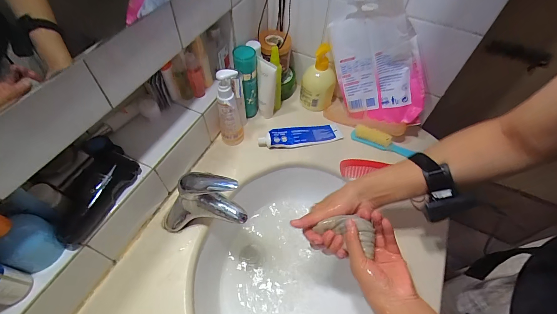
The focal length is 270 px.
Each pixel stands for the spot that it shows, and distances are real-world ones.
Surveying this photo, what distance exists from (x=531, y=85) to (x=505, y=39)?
0.382ft

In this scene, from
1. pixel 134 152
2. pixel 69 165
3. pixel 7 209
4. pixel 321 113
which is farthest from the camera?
pixel 321 113

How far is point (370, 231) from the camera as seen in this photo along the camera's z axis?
0.415 meters

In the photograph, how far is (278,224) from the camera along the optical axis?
2.219 ft

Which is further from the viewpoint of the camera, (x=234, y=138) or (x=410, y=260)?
(x=234, y=138)

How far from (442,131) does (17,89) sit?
0.989m

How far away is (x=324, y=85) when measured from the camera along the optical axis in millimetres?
661

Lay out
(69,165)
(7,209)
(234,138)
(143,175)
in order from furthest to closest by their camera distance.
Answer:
(234,138), (143,175), (69,165), (7,209)

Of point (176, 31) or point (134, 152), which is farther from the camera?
point (134, 152)

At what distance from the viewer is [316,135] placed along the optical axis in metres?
0.670

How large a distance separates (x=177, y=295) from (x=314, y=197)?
0.383 meters

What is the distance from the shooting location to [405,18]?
49.8cm

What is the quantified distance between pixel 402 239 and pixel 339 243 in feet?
0.559

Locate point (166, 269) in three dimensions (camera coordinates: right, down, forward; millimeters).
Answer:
(-198, 199, 482)

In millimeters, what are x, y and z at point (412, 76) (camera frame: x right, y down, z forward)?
(289, -173, 589)

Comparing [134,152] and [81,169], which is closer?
[81,169]

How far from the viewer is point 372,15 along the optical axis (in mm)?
513

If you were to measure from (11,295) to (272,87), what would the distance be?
20.93 inches

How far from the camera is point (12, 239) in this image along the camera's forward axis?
1.114ft

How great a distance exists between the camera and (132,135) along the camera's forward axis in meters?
0.529

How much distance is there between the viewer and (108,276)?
46.0cm

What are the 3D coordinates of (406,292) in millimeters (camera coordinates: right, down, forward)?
(171, 181, 365)

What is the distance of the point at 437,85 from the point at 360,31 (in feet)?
0.689
